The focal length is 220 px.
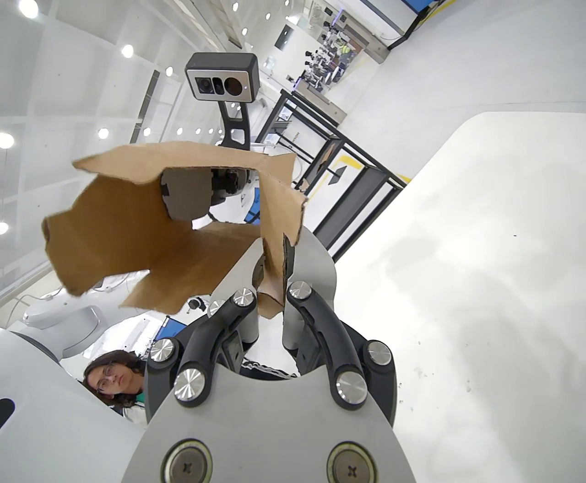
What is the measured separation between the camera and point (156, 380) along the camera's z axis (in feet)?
0.216

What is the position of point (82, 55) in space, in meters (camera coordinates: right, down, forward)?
(-2.719, -2.503, 2.756)

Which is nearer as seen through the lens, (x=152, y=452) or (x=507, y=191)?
(x=152, y=452)

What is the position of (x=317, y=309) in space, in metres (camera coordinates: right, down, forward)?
(0.013, 0.027, 0.082)

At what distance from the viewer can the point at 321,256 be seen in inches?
4.42

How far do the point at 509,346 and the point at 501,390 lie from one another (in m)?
0.047

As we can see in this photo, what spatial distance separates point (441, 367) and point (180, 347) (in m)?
0.341

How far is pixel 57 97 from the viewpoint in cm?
279.0

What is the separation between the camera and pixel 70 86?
285.5 cm

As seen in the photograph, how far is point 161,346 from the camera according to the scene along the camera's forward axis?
0.074 m

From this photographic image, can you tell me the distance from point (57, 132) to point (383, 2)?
478.0 centimetres

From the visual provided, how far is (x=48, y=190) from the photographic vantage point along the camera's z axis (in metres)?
3.360

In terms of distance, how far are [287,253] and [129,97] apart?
5.124 metres

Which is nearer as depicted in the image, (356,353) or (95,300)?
(356,353)

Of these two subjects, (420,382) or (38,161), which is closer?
(420,382)

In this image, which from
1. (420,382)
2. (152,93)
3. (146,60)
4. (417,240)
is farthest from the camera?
(152,93)

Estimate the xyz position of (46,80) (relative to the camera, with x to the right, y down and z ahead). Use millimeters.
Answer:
(-3010, -2021, 2553)

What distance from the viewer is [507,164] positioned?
314 mm

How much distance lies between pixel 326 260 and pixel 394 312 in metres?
0.352

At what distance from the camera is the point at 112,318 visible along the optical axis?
0.477 meters

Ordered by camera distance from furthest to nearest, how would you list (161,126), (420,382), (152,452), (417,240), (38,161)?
(161,126) > (38,161) > (417,240) > (420,382) > (152,452)

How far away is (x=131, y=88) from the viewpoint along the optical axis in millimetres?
3679

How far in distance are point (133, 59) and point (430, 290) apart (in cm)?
504.3
